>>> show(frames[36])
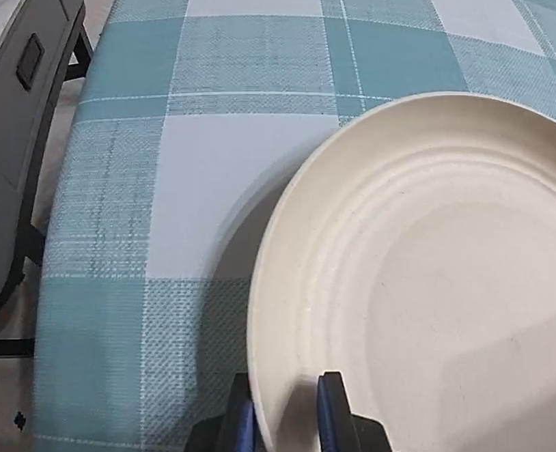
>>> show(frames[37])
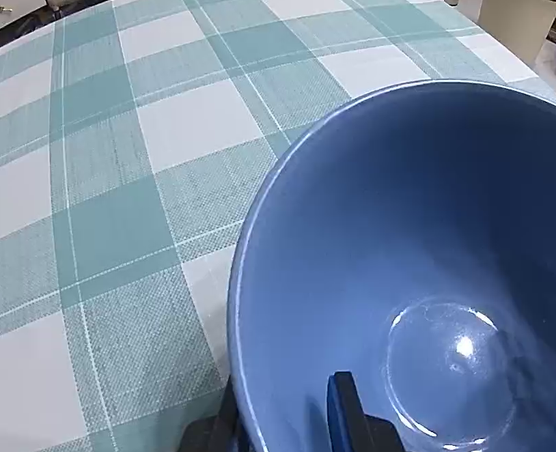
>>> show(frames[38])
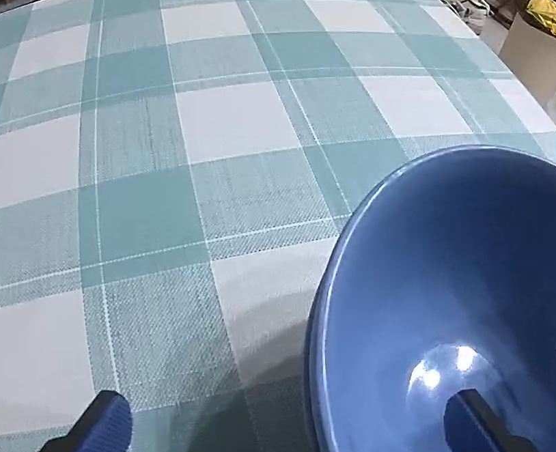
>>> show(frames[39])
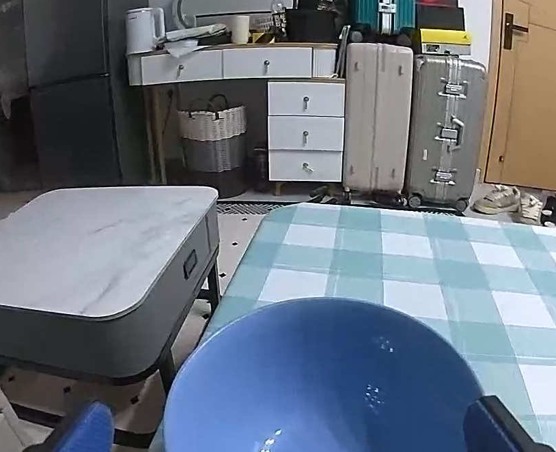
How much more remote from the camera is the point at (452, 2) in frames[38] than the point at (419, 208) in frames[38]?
41.7 inches.
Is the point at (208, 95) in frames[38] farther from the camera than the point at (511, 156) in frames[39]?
No.
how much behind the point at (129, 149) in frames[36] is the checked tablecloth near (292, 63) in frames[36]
1.0 inches.
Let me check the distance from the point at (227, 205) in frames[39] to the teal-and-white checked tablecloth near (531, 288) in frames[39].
62.6 inches.
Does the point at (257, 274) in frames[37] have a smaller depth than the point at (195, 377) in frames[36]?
Yes.
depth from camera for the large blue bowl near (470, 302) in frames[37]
6.5 inches.
